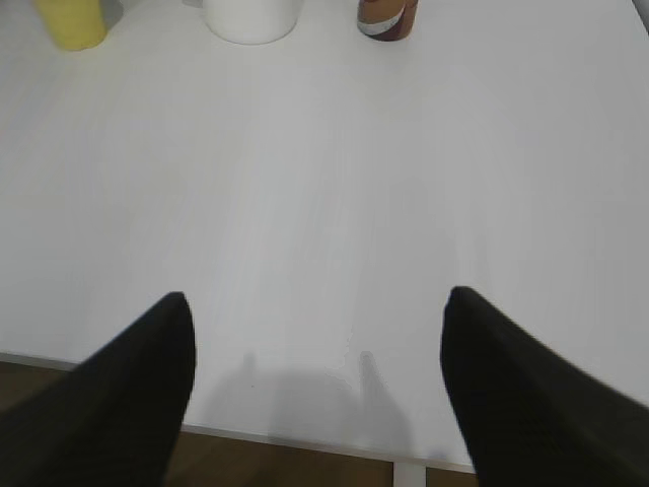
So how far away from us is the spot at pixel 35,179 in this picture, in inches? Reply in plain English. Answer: The distance from the camera to the spot at pixel 35,179 is 14.2 inches.
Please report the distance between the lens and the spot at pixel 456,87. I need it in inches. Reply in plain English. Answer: From the viewpoint of this photo, the spot at pixel 456,87 is 16.8 inches away.
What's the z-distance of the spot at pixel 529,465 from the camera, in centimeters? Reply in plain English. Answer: The spot at pixel 529,465 lies at roughly 7.9 centimeters from the camera.
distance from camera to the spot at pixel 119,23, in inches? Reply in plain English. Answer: Measured from the camera, the spot at pixel 119,23 is 18.4 inches away.
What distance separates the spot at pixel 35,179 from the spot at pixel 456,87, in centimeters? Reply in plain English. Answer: In the real scene, the spot at pixel 35,179 and the spot at pixel 456,87 are separated by 33.8 centimeters, point to point.
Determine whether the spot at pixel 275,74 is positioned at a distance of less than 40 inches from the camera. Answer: Yes
